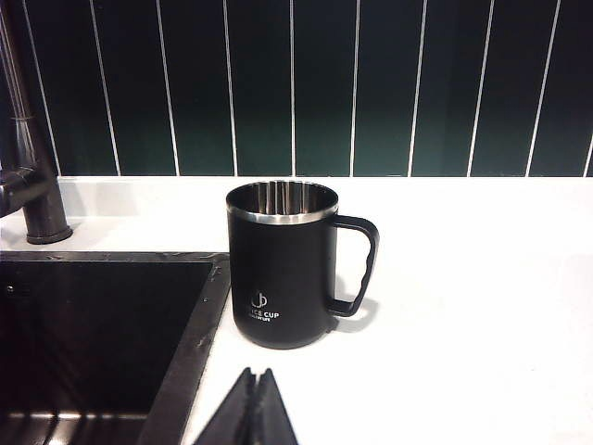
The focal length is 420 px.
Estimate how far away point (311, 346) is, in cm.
32.4
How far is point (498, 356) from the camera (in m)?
0.31
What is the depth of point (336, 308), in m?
0.33
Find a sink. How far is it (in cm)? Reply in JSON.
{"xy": [94, 344], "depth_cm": 47.0}
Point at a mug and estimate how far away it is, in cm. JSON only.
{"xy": [283, 273], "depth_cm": 28.9}
